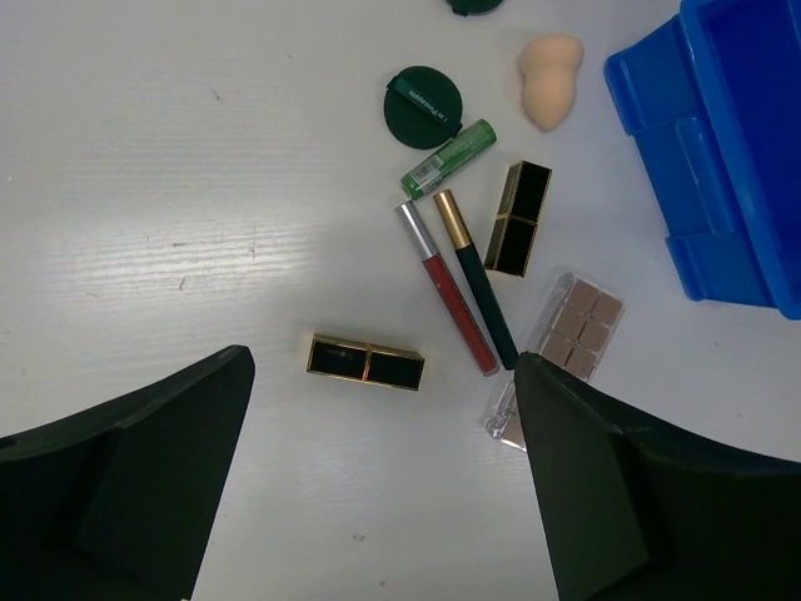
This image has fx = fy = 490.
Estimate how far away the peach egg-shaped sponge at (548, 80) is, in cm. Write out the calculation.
True span ≈ 3.3 cm
Endpoints: (523, 76), (575, 86)
Span in pixels = √((575 - 523)² + (86 - 76)²) = 53 px
Depth = focal length × true span / span in pixels = 490 × 3.3 / 53 = 30.5 cm
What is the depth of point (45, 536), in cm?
6.6
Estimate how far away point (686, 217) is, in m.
0.335
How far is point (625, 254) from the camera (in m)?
0.357
